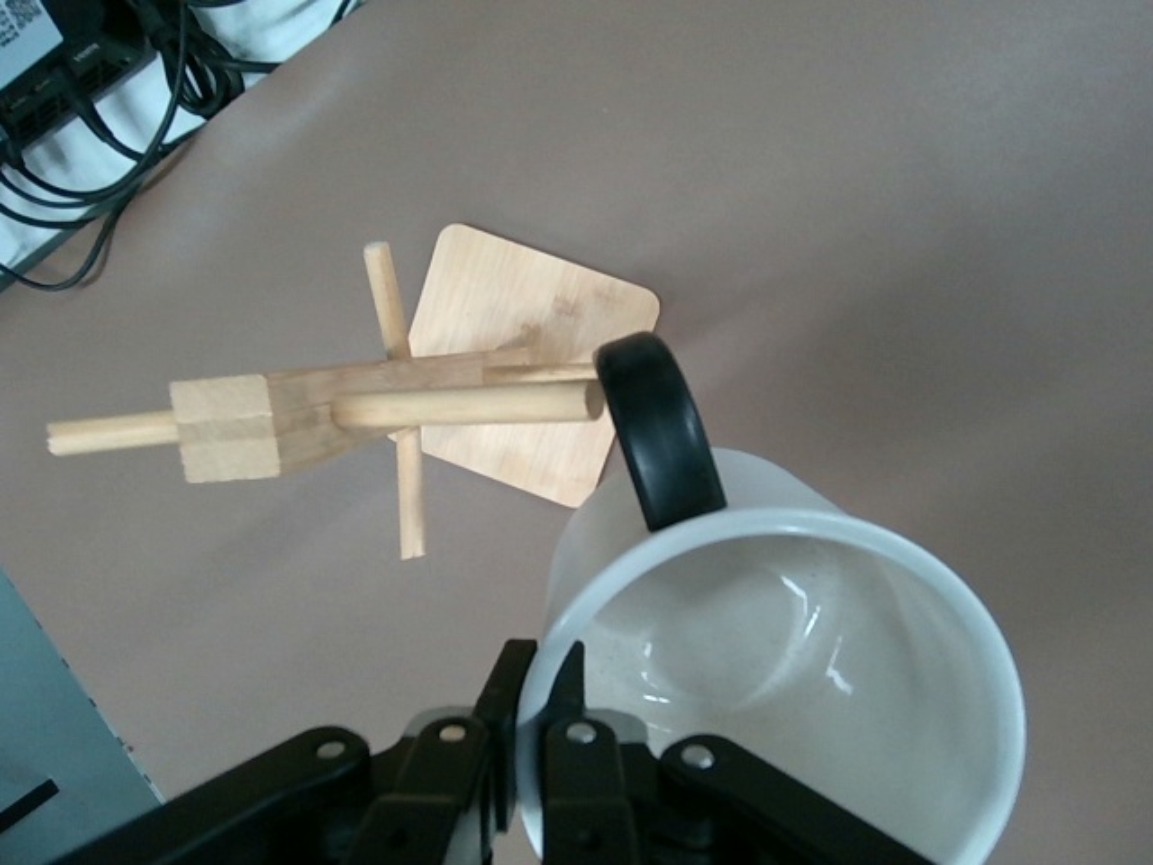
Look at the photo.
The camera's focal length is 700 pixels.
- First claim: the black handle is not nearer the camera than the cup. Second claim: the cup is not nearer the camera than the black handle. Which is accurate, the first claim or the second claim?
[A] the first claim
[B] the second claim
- B
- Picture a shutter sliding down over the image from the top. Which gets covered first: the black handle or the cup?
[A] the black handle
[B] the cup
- A
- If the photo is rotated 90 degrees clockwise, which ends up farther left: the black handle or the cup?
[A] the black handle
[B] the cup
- B
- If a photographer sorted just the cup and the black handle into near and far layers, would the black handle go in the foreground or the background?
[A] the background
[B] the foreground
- B
